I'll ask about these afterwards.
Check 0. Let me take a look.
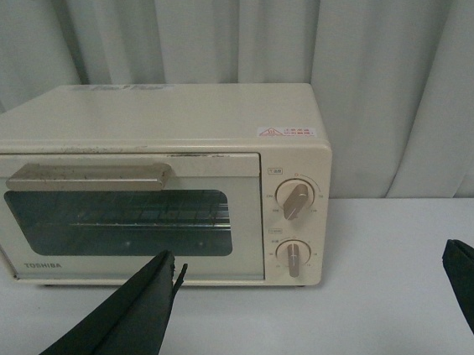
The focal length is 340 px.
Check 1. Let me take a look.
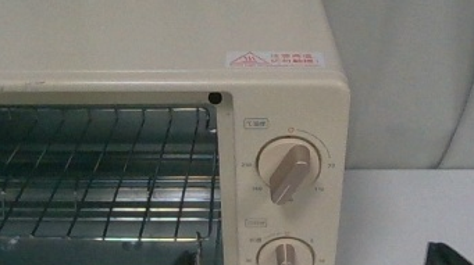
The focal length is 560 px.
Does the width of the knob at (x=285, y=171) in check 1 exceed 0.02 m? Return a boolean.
true
